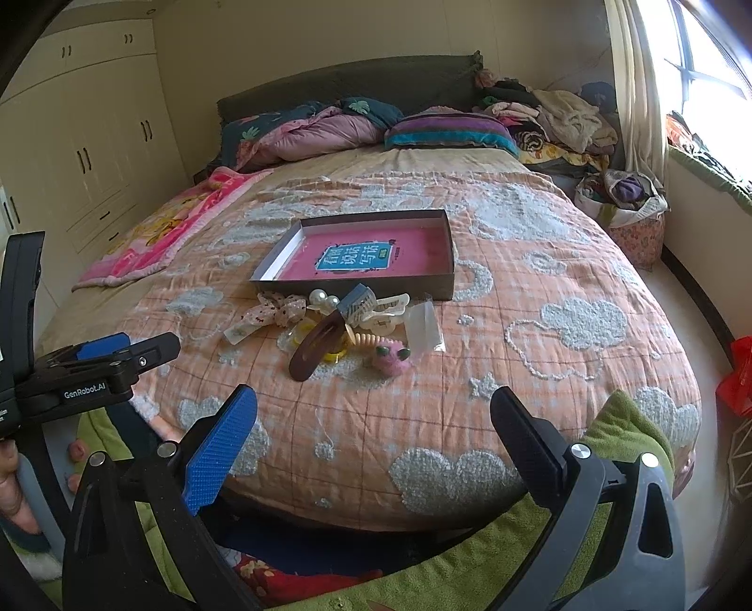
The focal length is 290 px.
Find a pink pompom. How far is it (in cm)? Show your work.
Pixel: (390, 359)
Endpoints: (372, 359), (408, 358)
Span in pixels = √((408 - 372)² + (359 - 358)²) = 36 px
Physical span ≈ 3.8 cm
Distance from the camera = focal length × physical span / span in pixels = 290 × 3.8 / 36 = 30.6 cm
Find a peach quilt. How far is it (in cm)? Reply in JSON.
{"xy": [552, 315], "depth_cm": 33.0}
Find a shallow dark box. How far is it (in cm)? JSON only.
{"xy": [285, 270], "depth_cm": 49.2}
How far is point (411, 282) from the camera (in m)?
0.366
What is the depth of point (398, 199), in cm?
68.7
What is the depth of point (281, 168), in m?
1.298
